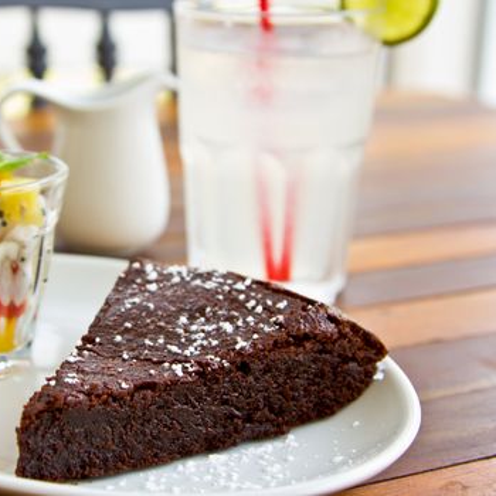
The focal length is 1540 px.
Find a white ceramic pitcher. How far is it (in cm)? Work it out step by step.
Location: (106, 162)
Edges: (88, 92), (131, 252)
Size in the image = √((131 - 88)² + (252 - 92)²) = 166 px
Actual size ≈ 7.0 cm
Depth = focal length × actual size / size in the image = 1540 × 7.0 / 166 = 64.9 cm
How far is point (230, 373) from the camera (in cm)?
49.0
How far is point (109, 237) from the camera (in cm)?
65.1
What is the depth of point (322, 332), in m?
0.500
